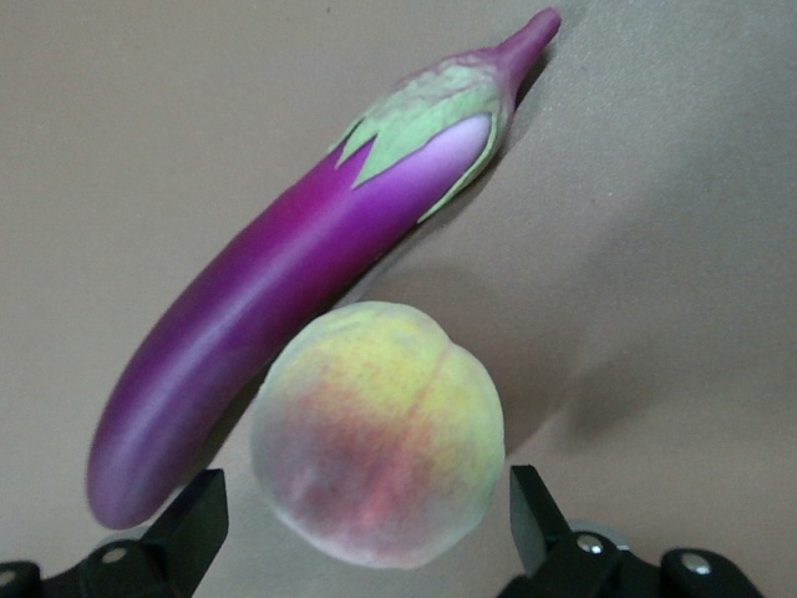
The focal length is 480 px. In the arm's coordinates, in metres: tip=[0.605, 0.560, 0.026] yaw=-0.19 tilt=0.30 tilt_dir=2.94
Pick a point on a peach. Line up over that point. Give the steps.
Peach: at (377, 450)
Where the gripper would land: (369, 476)
Offset right in the picture: about 0.016 m
Offset up in the picture: about 0.027 m
Picture right, in the arm's axes = (cos(yaw), sin(yaw)) = (cos(-0.19), sin(-0.19)) = (0.982, -0.189)
Picture up, in the arm's axes = (-sin(yaw), cos(yaw)) = (0.189, 0.982)
Move = offset right * picture right + offset up * picture up = 0.016 * (0.982, -0.189) + 0.027 * (0.189, 0.982) = (0.021, 0.023) m
Target = tip + move = (0.605, 0.560) + (0.021, 0.023) = (0.626, 0.583) m
Distance to move = sqrt(0.021^2 + 0.023^2) = 0.031 m
Lined up to begin with (within 0.02 m)? 0.031 >= 0.02, so no
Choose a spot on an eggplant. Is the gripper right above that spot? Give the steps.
Eggplant: at (288, 280)
Where the gripper would land: (369, 476)
Offset right in the picture: about -0.020 m
Offset up in the picture: about 0.067 m
Picture right, in the arm's axes = (cos(yaw), sin(yaw)) = (cos(-0.19), sin(-0.19)) = (0.982, -0.189)
Picture up, in the arm's axes = (-sin(yaw), cos(yaw)) = (0.189, 0.982)
Move = offset right * picture right + offset up * picture up = -0.020 * (0.982, -0.189) + 0.067 * (0.189, 0.982) = (-0.007, 0.070) m
Target = tip + move = (0.605, 0.560) + (-0.007, 0.070) = (0.598, 0.630) m
Distance to move = sqrt((-0.007)^2 + 0.070^2) = 0.070 m
Lined up (within 0.02 m)? 0.070 >= 0.02, so no
